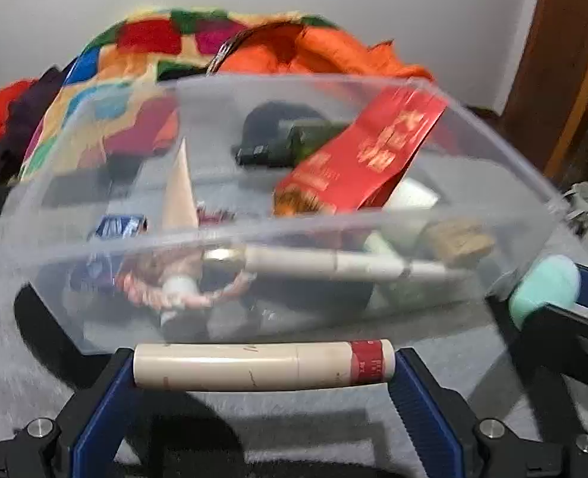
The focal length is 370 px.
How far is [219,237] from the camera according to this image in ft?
0.383

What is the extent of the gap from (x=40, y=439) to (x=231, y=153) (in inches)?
9.13

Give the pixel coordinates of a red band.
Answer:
[367,362]

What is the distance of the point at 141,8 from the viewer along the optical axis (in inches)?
51.55

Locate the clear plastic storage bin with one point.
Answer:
(475, 206)

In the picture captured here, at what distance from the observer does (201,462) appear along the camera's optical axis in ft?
0.396

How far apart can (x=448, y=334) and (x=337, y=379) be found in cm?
10.1

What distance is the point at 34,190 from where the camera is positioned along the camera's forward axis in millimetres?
128

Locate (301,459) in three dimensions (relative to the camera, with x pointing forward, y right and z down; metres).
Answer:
(0.126, 0.004, 0.087)

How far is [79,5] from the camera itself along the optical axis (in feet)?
3.891

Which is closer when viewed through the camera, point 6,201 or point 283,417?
point 283,417

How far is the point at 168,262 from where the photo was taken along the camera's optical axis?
120mm

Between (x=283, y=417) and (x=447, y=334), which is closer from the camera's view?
(x=283, y=417)

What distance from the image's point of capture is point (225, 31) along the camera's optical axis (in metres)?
0.751

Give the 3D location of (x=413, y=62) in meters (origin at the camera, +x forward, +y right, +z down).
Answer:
(1.863, 0.703, -1.025)

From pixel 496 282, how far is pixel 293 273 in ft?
0.435

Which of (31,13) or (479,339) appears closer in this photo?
(479,339)

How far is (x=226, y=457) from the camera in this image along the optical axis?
12.4 cm

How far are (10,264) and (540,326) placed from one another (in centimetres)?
17.9
